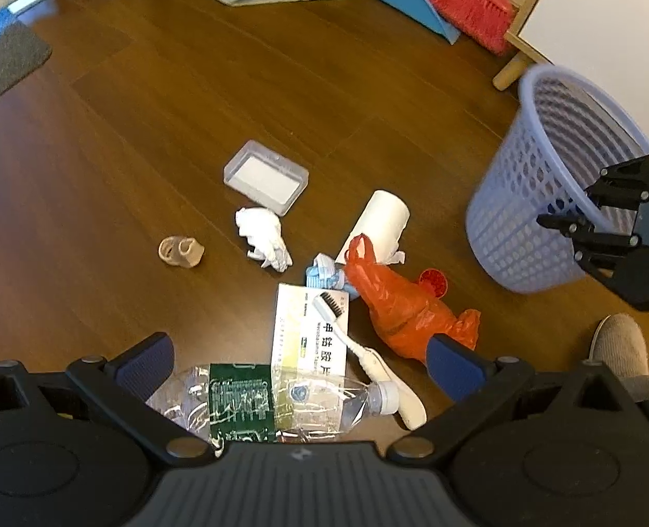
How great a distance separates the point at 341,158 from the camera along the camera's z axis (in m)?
0.48

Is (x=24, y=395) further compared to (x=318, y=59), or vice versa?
(x=318, y=59)

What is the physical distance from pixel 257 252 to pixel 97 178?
225mm

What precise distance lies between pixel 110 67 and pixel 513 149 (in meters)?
0.57

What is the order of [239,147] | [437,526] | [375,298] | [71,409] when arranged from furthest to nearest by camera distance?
[239,147] → [375,298] → [71,409] → [437,526]

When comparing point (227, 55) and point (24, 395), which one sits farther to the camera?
point (227, 55)

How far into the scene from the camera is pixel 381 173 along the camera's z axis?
483mm

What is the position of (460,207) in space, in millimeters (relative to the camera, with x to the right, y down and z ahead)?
(179, -72, 487)

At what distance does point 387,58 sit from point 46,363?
656 mm

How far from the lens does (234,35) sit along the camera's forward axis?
548mm

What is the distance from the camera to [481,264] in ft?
1.48

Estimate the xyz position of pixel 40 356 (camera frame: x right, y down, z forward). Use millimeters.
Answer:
(-298, 103, 324)

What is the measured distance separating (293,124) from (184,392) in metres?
0.35

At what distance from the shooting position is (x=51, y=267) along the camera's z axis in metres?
0.36

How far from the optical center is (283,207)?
436 mm

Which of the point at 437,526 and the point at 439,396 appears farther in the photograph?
the point at 439,396

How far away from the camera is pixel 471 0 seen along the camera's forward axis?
628 mm

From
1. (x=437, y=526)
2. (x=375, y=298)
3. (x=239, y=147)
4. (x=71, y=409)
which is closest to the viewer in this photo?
(x=437, y=526)

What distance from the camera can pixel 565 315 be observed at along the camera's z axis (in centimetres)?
45.7

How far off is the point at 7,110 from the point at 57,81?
0.326 feet

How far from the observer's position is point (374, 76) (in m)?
0.56

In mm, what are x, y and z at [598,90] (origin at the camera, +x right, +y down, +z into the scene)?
(337, -203, 352)

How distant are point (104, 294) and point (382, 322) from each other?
28.6cm
